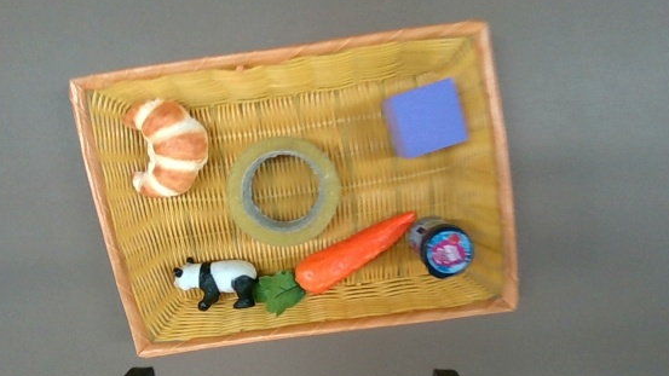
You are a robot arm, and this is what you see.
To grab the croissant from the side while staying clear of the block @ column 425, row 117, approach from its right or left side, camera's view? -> left
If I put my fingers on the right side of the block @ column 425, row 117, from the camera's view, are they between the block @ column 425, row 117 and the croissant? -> no
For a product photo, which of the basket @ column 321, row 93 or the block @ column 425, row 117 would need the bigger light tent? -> the basket
